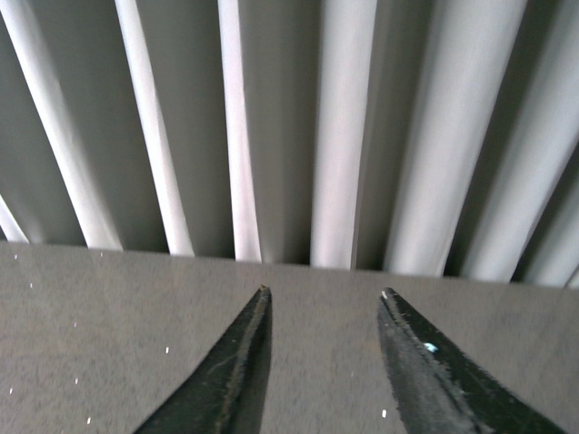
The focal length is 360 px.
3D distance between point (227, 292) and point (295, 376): 17.0 cm
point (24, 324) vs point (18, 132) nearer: Point (24, 324)
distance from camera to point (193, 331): 46.6 cm
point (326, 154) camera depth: 50.4 cm
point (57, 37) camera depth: 44.9 cm
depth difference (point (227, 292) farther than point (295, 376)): 11.9 cm
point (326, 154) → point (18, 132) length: 48.0 cm
